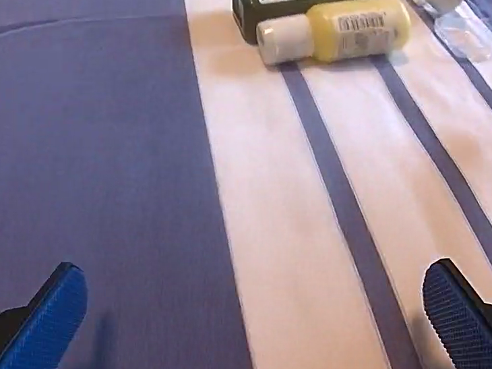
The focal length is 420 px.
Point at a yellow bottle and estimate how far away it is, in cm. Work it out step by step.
Position in the image: (375, 25)
Edge pixels: (330, 2), (337, 60)
Size in pixels = √((337 − 330)² + (60 − 2)²) = 58 px
Actual size ≈ 3.0 cm
Distance = focal length × actual size / size in pixels = 420 × 3.0 / 58 = 21.7 cm
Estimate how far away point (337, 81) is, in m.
0.206
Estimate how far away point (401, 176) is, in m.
0.167
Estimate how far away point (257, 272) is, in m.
0.139
